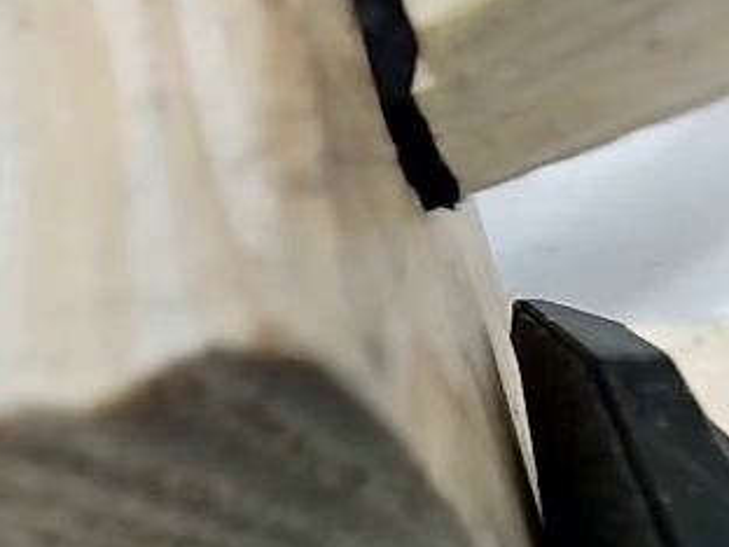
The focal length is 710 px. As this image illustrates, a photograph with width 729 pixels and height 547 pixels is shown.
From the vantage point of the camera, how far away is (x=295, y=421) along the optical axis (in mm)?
46

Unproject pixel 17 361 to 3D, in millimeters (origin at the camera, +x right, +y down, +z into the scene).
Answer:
(-20, 5, 42)

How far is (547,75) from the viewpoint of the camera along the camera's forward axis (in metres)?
0.058

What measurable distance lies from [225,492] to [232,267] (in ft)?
0.059

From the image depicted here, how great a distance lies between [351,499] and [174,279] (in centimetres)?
2.2

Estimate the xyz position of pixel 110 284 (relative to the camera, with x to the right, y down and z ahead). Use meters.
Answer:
(-0.015, 0.001, 0.043)

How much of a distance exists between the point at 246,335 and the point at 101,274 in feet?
0.034

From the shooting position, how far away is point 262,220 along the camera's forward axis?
0.046 meters

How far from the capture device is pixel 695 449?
6.0 cm

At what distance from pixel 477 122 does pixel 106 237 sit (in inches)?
1.23

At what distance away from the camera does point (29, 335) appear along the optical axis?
0.141 ft

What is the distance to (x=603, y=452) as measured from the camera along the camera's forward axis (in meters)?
0.062

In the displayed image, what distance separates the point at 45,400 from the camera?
4.1 centimetres

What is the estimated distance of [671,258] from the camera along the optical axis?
0.248 m

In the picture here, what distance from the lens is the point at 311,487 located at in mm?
51

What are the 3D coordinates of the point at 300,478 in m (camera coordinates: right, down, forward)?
(-0.005, 0.015, 0.050)
